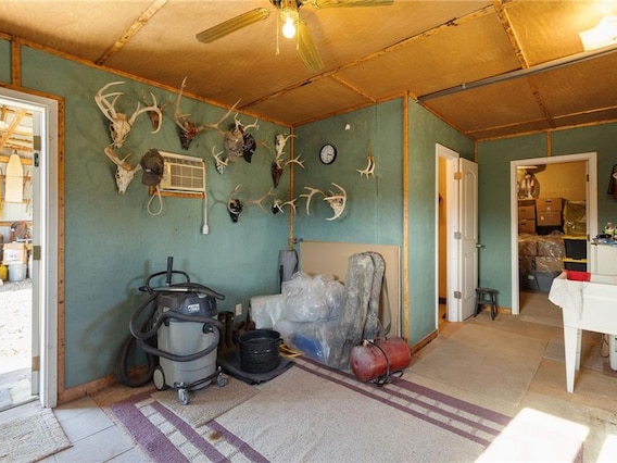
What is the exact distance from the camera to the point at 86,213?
2572 millimetres

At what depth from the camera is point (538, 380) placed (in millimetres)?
2600

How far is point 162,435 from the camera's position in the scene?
2.03 metres

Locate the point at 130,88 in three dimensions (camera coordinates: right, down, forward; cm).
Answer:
(-153, -124, 281)

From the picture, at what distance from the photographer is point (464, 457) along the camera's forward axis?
1747 mm

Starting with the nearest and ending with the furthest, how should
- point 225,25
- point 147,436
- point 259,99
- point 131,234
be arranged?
point 225,25
point 147,436
point 131,234
point 259,99

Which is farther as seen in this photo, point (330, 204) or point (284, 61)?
point (330, 204)

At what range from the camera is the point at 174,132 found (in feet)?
10.2

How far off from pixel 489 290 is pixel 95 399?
185 inches

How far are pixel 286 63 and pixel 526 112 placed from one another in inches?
115

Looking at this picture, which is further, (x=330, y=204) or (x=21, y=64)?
(x=330, y=204)

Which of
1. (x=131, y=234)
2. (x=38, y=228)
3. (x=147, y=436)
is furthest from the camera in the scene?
(x=131, y=234)

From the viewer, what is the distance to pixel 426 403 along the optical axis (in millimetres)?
2289

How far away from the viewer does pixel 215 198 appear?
343cm

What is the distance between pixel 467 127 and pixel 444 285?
2.40m

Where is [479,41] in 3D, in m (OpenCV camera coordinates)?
(1.24, -1.37, 2.24)

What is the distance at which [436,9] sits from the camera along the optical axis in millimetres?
1885

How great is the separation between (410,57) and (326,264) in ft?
7.53

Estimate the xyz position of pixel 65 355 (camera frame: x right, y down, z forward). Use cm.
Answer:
(-183, 94, 247)

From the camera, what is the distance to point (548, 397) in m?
2.35

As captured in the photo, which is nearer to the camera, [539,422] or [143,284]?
[539,422]

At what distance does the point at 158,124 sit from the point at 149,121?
0.07 m

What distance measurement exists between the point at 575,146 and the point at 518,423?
382cm
